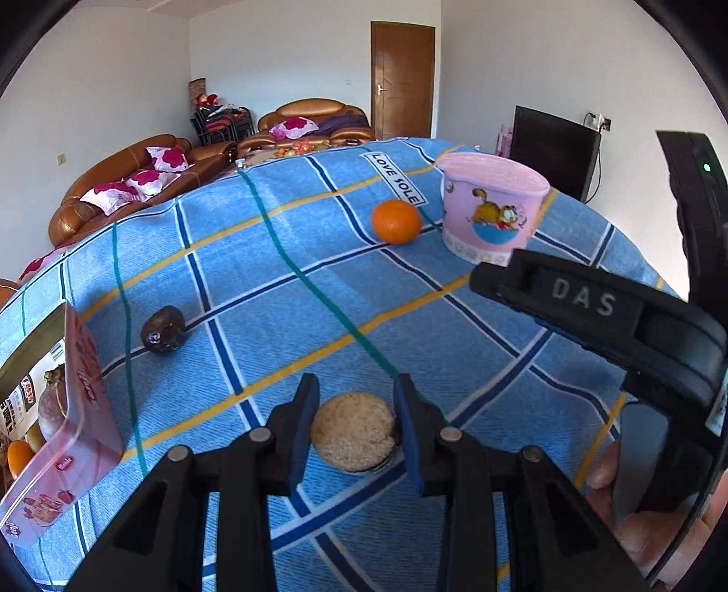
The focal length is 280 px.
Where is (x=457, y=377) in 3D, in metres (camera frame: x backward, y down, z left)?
(-0.149, 0.037, -0.058)

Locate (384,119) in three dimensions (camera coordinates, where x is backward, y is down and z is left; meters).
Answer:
(-3.230, -2.707, -0.402)

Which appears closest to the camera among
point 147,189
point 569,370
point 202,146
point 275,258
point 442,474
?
point 442,474

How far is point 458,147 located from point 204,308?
368 mm

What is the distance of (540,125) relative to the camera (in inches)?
41.48

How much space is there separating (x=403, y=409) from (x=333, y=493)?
0.056 meters

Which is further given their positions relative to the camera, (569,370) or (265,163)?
(265,163)

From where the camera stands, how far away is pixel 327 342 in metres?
0.171

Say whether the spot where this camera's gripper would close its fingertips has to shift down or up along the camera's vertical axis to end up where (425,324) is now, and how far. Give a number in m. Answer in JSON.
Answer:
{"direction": "up", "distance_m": 0.026}

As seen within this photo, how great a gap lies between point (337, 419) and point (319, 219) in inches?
8.17

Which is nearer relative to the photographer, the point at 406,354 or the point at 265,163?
the point at 406,354

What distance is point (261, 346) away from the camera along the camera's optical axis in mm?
168

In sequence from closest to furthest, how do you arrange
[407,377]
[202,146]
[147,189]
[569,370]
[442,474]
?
1. [442,474]
2. [407,377]
3. [569,370]
4. [147,189]
5. [202,146]

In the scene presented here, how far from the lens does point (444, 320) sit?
7.19 inches

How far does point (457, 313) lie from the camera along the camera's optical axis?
0.188m

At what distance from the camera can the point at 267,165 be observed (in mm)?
267

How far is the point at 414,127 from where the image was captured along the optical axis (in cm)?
332.7

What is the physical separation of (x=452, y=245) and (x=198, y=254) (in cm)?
23.3

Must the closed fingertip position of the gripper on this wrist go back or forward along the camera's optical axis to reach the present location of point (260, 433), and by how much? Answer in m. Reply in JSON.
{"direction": "back", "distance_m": 0.057}

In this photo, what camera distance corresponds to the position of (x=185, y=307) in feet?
0.648

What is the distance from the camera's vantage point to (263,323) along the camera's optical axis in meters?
0.183

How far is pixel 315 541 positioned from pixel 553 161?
1721 millimetres

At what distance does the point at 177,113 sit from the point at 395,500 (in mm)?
4167

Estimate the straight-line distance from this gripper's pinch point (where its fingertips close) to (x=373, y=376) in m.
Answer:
0.024

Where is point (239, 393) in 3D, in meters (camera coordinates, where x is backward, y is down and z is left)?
(-0.145, 0.046, 0.066)

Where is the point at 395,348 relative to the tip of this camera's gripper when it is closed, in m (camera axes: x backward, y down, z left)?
(-0.035, -0.013, -0.024)

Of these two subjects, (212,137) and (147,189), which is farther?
(212,137)
